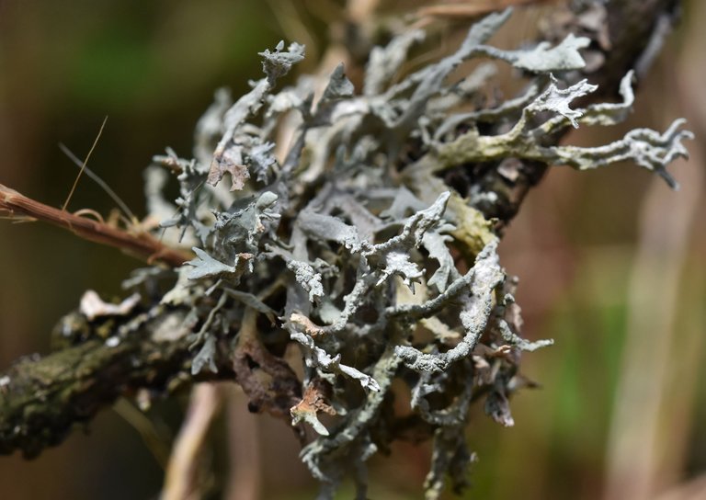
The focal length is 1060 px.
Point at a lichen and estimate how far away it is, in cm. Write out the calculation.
Pixel: (377, 238)
Edges: (252, 392), (572, 36)
Size in pixels = √((572 − 252)² + (392 − 36)²) = 479 px
Physical size ≈ 4.8 cm
Distance = focal length × physical size ÷ size in pixels = 1060 × 4.8 ÷ 479 = 10.6 cm
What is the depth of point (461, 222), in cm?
10.7
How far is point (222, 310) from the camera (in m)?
0.11
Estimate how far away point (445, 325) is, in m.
0.10
